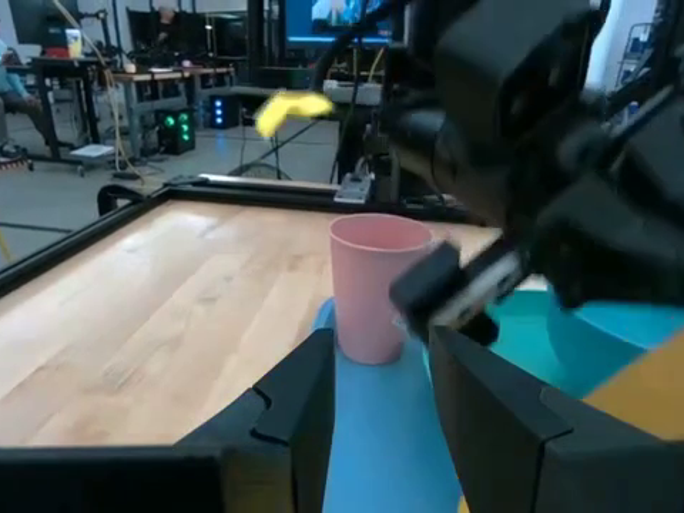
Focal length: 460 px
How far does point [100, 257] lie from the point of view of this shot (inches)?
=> 22.2
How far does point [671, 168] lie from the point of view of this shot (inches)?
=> 6.8
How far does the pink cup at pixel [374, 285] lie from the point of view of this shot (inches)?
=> 13.8
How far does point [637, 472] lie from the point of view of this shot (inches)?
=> 1.6
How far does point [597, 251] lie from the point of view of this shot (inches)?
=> 6.7
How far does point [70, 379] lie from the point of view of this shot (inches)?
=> 13.9
